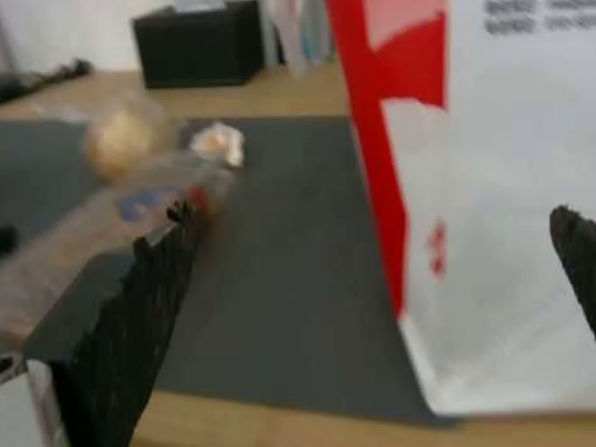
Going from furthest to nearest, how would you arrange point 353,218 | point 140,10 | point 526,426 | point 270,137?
1. point 140,10
2. point 270,137
3. point 353,218
4. point 526,426

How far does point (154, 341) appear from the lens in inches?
3.91

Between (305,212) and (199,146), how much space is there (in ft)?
0.583

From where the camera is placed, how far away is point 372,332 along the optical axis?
0.293 meters

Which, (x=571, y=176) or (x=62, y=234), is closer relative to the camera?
(x=571, y=176)

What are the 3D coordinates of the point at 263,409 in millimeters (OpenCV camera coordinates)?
(-20, 84, 261)

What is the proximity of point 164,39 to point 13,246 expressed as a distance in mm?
455

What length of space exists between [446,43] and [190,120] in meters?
0.530

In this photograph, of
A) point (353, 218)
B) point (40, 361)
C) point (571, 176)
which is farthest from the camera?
point (353, 218)

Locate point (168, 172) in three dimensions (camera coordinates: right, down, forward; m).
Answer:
(-0.122, -0.036, 0.422)

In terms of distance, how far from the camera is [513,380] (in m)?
0.214

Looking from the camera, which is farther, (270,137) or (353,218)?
(270,137)

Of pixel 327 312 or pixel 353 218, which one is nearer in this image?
pixel 327 312

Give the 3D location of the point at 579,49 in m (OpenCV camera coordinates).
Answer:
(0.113, -0.052, 0.160)

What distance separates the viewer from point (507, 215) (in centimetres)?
18.8

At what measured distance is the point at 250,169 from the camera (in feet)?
1.664

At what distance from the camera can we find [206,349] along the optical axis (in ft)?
0.999

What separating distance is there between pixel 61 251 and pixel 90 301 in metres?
0.294

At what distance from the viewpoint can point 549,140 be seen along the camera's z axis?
0.173 m

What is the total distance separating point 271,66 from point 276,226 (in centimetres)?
50.7

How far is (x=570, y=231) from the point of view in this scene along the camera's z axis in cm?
10.6

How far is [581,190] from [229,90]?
0.663 m

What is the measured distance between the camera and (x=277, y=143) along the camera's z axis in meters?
0.553
